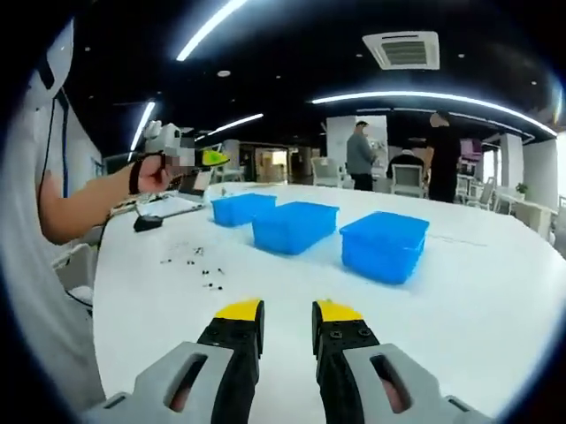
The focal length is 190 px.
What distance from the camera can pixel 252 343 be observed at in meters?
0.064

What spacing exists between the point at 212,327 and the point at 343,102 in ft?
16.227

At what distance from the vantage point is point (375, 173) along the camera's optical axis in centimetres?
351.4

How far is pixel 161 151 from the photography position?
28.8 cm

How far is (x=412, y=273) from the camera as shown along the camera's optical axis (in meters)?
0.224

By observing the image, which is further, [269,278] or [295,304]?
[269,278]

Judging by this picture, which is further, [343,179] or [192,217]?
[343,179]

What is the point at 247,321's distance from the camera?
0.260ft

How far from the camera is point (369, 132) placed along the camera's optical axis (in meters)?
3.523

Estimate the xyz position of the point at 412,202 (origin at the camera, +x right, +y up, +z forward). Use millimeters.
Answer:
(568, 48, 710)

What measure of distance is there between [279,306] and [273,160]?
459.4 centimetres

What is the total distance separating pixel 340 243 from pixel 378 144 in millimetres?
3878

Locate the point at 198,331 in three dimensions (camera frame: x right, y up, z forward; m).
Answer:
(-0.087, -0.117, 0.142)

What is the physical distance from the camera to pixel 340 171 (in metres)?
2.556

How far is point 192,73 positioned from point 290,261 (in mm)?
3534

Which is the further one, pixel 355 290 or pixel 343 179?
pixel 343 179

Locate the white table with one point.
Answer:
(460, 310)

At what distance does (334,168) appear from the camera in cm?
255.1
